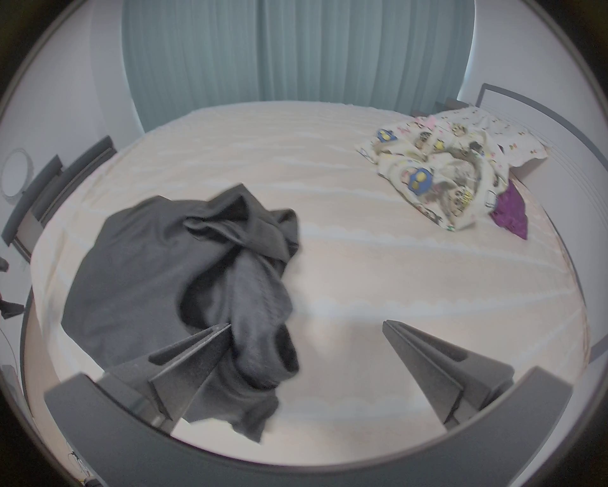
Which is at less depth: the point at (x=451, y=193) or the point at (x=425, y=113)?
=> the point at (x=451, y=193)
Which is at less depth: the point at (x=217, y=292) or the point at (x=451, y=203)?
=> the point at (x=217, y=292)
Which is at less depth: the point at (x=173, y=297) or the point at (x=200, y=211)?
=> the point at (x=173, y=297)
Range to the point at (x=294, y=265)? Roughly is fine.
=> 15 cm
How distant is the point at (x=425, y=113) from the point at (x=451, y=203)? Roughly is fine.
=> 155 cm
In three-dimensional space, how far apart are the point at (x=200, y=211) and the point at (x=294, y=265)? Roughly is fine.
=> 10 cm
What's the as-the-crow-flies distance from the point at (x=173, y=297) to the point at (x=217, y=292)? Roughly is fine.
=> 4 cm
